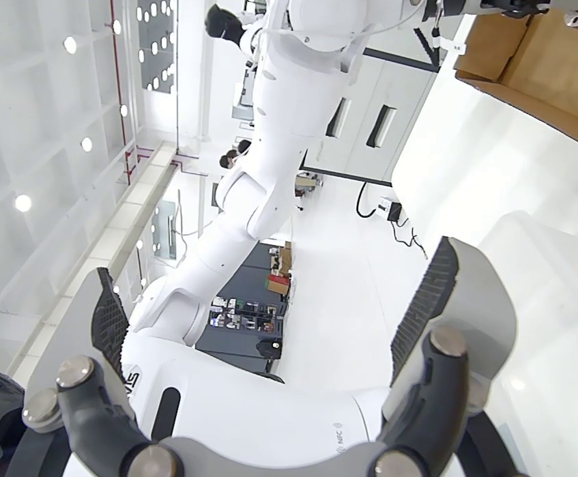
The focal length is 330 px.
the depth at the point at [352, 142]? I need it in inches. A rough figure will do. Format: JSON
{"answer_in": 40}
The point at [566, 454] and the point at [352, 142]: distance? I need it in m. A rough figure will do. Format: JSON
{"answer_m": 0.88}
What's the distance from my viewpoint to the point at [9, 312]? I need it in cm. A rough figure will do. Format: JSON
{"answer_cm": 454}
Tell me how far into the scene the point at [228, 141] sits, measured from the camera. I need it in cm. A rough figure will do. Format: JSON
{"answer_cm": 688}
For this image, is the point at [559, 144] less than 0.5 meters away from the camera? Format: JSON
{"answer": true}
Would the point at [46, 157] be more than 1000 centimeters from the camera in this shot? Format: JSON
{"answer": false}
